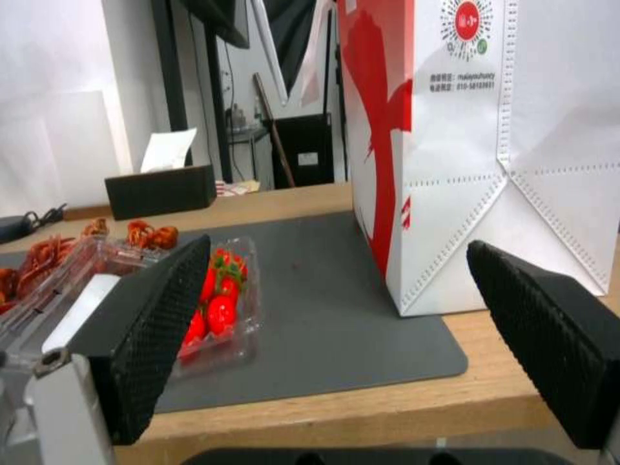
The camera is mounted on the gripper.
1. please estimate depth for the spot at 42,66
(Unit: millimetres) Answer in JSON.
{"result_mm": 731}
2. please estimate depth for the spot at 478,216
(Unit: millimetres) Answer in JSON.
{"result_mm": 279}
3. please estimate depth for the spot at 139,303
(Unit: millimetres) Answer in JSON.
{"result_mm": 81}
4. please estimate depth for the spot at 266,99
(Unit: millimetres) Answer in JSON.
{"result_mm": 2528}
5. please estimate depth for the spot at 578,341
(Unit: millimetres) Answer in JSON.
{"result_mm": 75}
